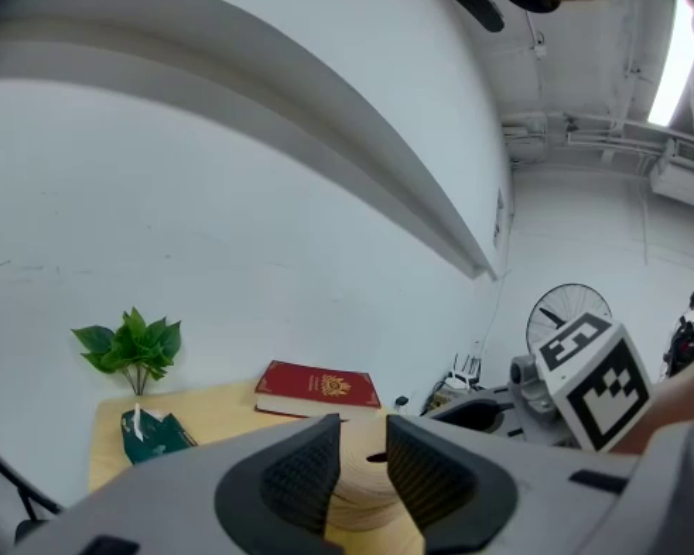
Query: Give the pixel coordinates of the standing fan.
Result: column 564, row 307
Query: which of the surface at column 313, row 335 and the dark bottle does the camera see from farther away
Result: not in this picture
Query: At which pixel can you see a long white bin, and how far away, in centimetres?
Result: not in view
